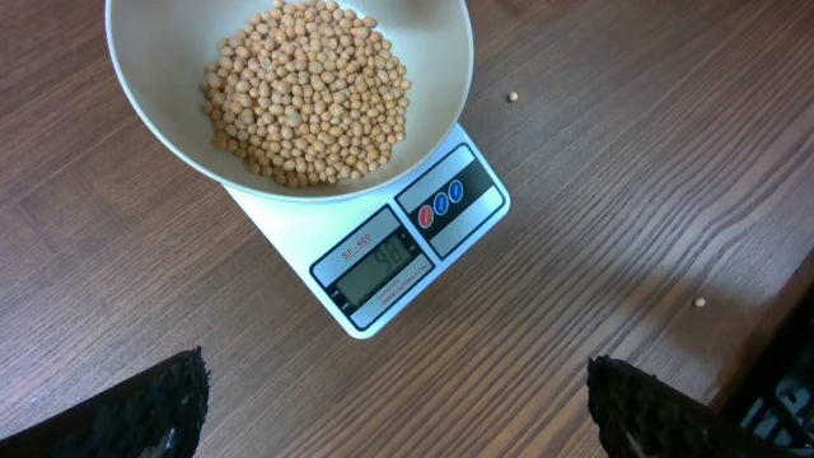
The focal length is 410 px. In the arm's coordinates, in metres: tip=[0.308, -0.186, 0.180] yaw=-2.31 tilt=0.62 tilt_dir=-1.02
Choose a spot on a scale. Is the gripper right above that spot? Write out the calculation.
Scale: at (369, 246)
Going straight down, the gripper lands at: (352, 319)
Error right in the image: about 0.009 m
Error up in the image: about 0.048 m
Image right, in the arm's axes = (cos(yaw), sin(yaw)) = (cos(-2.31), sin(-2.31)) = (-0.674, -0.739)
Image up, in the arm's axes = (-sin(yaw), cos(yaw)) = (0.739, -0.674)
Move = error right * image right + error up * image up = 0.009 * (-0.674, -0.739) + 0.048 * (0.739, -0.674) = (0.029, -0.039) m
Target = tip + move = (0.308, -0.186) + (0.029, -0.039) = (0.337, -0.225) m
Length of the move = sqrt(0.029^2 + (-0.039)^2) = 0.049 m
Lined up (within 0.02 m)? 0.049 >= 0.02, so no
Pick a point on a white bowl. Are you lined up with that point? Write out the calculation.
White bowl: at (165, 32)
Going straight down, the gripper lands at: (352, 319)
Error right in the image: about -0.102 m
Error up in the image: about 0.148 m
Image right, in the arm's axes = (cos(yaw), sin(yaw)) = (cos(-2.31), sin(-2.31)) = (-0.674, -0.739)
Image up, in the arm's axes = (-sin(yaw), cos(yaw)) = (0.739, -0.674)
Move = error right * image right + error up * image up = -0.102 * (-0.674, -0.739) + 0.148 * (0.739, -0.674) = (0.178, -0.024) m
Target = tip + move = (0.308, -0.186) + (0.178, -0.024) = (0.486, -0.210) m
Length of the move = sqrt(0.178^2 + (-0.024)^2) = 0.180 m
Lined up (within 0.02 m)? 0.180 >= 0.02, so no
